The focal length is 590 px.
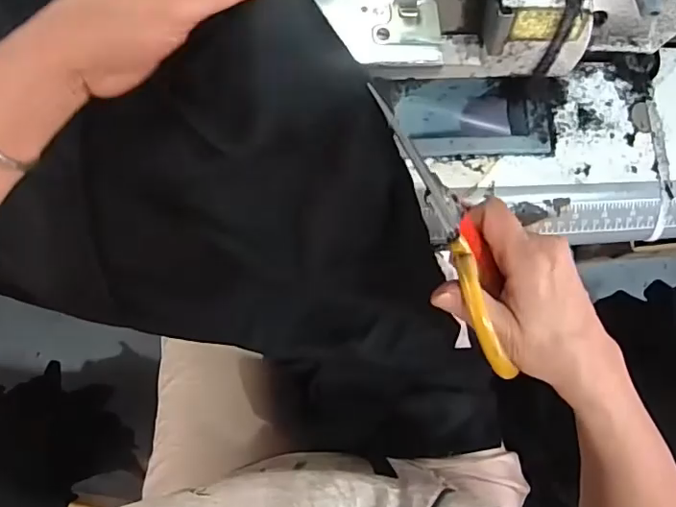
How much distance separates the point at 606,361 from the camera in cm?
32.4

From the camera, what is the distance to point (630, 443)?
321mm

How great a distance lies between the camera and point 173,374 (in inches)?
22.41

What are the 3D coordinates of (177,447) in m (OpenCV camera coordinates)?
(-0.153, 0.197, 0.552)

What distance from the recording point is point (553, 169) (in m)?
0.411

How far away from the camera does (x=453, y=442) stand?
0.508 meters

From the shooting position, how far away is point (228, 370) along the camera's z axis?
54.9 cm

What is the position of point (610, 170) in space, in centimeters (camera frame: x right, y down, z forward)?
(20.9, -5.5, 40.9)

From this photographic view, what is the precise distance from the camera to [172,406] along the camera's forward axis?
0.565 m

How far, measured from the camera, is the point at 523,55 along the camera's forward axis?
36.6cm

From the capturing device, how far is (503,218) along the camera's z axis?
326 millimetres

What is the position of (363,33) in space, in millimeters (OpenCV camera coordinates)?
(17, -123, 317)
